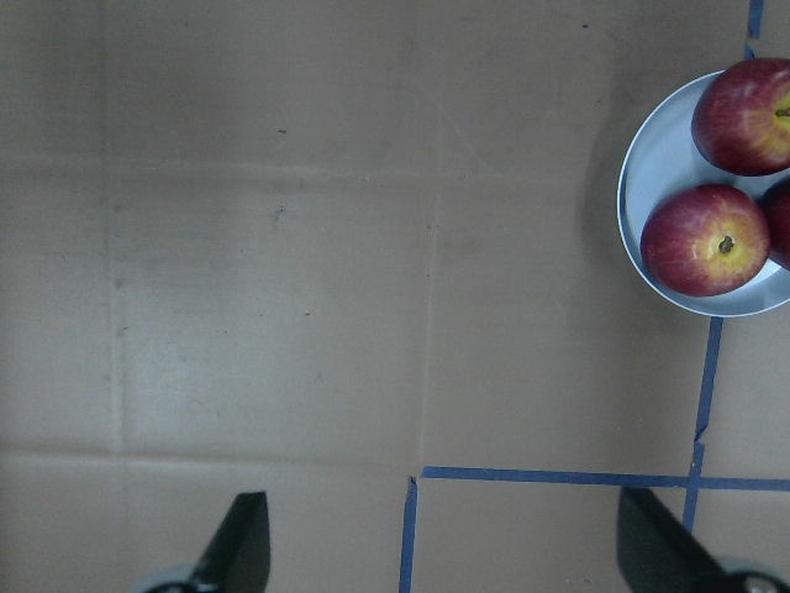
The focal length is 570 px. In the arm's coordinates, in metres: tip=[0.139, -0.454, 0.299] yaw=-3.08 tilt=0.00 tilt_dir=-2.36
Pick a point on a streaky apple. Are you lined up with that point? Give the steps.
Streaky apple: pixel (704, 243)
Where the gripper would land: (413, 334)
Offset right in the image ≈ 0.194 m
Offset up in the image ≈ 0.070 m
Image right, in the arm's axes = (cos(yaw), sin(yaw)) = (cos(-3.08), sin(-3.08)) = (-0.998, -0.062)
Image up, in the arm's axes = (-sin(yaw), cos(yaw)) = (0.062, -0.998)
Move = offset right × image right + offset up × image up = 0.194 × (-0.998, -0.062) + 0.070 × (0.062, -0.998) = (-0.189, -0.082) m
Goal = tip + move = (0.139, -0.454) + (-0.189, -0.082) = (-0.050, -0.536) m
Length of the move = √((-0.189)² + (-0.082)²) = 0.206 m
Lined up (within 0.02 m)? 0.206 ≥ 0.02, so no
